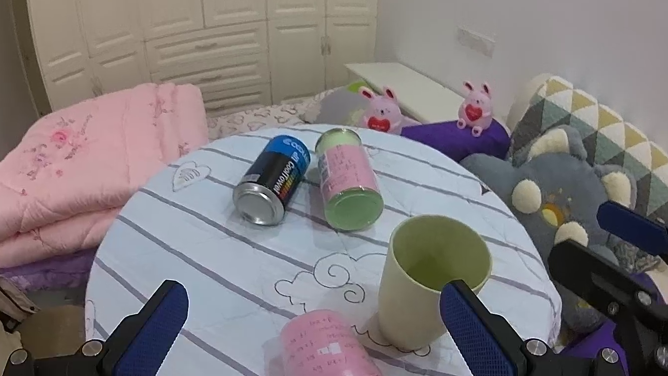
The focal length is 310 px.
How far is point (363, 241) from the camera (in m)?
0.335
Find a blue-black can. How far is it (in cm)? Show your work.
Location: (264, 191)
Edge pixels: (249, 168), (295, 190)
Apparent size = √((295 - 249)² + (190 - 168)²) = 51 px
Actual size ≈ 5.8 cm
Distance from the camera = focal length · actual size / apparent size = 310 · 5.8 / 51 = 35.3 cm
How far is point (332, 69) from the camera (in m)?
2.020
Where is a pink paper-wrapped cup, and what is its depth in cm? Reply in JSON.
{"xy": [331, 373], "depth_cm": 16.8}
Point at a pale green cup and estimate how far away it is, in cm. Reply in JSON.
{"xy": [433, 252], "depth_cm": 23.0}
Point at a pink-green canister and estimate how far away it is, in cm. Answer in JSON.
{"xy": [350, 189], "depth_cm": 31.2}
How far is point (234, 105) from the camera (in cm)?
195.0
